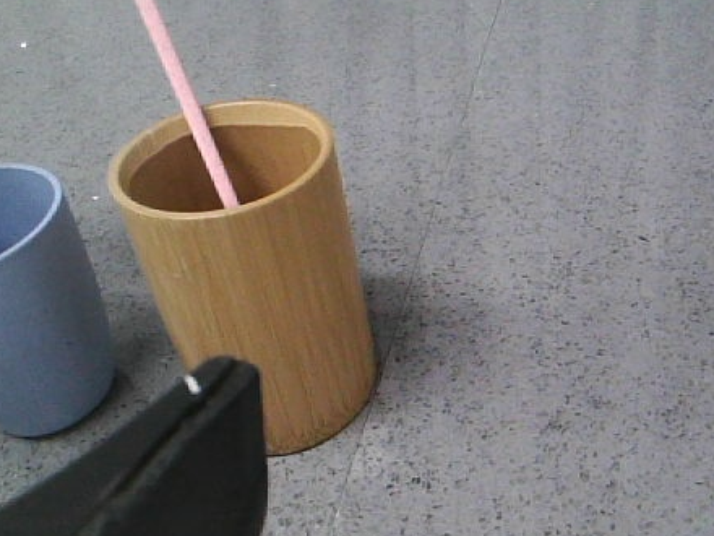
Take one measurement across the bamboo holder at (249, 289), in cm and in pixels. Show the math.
Real size ≈ 7.7 cm
Opposite edges: (161, 313), (351, 238)
Size in the image = √((351 - 161)² + (313 - 238)²) = 204 px
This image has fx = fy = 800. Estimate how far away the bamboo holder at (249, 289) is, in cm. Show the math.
Depth = focal length · real size / size in the image = 800 · 7.7 / 204 = 30.2 cm
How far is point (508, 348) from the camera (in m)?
0.387
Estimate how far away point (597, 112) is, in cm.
55.7
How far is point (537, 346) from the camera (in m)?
0.387
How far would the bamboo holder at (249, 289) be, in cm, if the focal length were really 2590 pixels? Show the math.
Depth = focal length · real size / size in the image = 2590 · 7.7 / 204 = 97.8 cm
